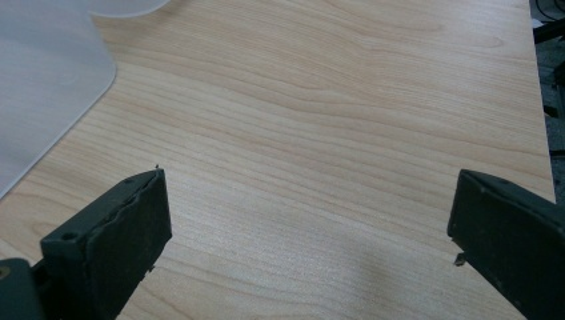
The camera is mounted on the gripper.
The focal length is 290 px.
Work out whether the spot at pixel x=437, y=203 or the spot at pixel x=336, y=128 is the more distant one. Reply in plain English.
Of the spot at pixel x=437, y=203 and the spot at pixel x=336, y=128, the camera is farther from the spot at pixel x=336, y=128.
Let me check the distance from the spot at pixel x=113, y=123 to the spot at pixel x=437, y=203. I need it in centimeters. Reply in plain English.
The real-world distance between the spot at pixel x=113, y=123 and the spot at pixel x=437, y=203 is approximately 18.0 centimetres.
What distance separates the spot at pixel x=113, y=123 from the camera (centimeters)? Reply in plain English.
The distance from the camera to the spot at pixel x=113, y=123 comes out to 16.5 centimetres.
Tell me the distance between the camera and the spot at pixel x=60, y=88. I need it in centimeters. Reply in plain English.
The distance from the camera to the spot at pixel x=60, y=88 is 16.8 centimetres.
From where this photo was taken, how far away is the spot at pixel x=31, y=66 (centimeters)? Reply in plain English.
In this image, the depth of the spot at pixel x=31, y=66 is roughly 16.0 centimetres.
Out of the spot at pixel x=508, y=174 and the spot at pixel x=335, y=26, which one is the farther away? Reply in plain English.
Between the spot at pixel x=508, y=174 and the spot at pixel x=335, y=26, the object deeper in the scene is the spot at pixel x=335, y=26.
